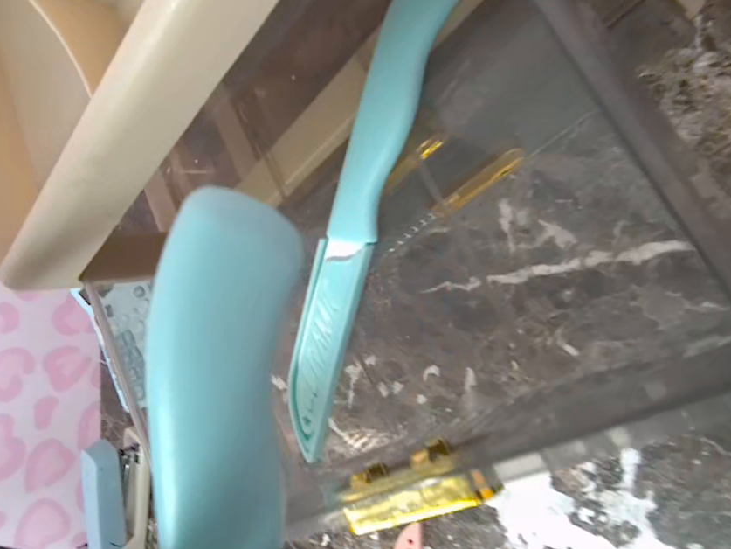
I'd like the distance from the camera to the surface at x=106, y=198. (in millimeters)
179 millimeters
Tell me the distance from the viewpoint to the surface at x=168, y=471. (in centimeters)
7.7 centimeters
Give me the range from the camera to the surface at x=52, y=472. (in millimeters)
649 millimeters
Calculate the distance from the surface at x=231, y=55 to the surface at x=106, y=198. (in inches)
2.5 inches
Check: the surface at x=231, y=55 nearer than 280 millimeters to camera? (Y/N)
Y
